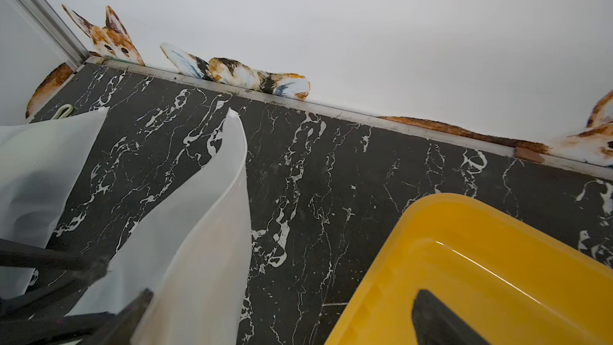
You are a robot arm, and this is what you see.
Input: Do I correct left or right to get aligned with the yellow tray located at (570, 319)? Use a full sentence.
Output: In the photo, the yellow tray located at (570, 319) is found to the right of the gripper.
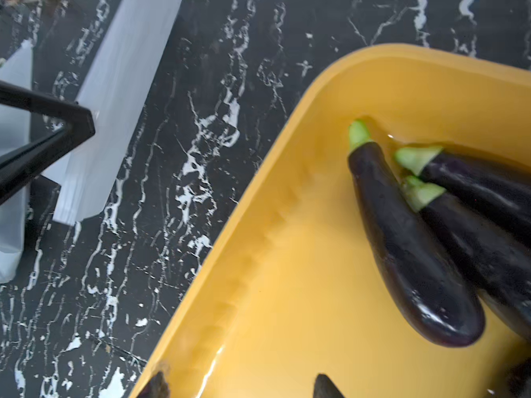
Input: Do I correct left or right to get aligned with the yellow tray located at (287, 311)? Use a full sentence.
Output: In the photo, the yellow tray located at (287, 311) is found to the right of the gripper.
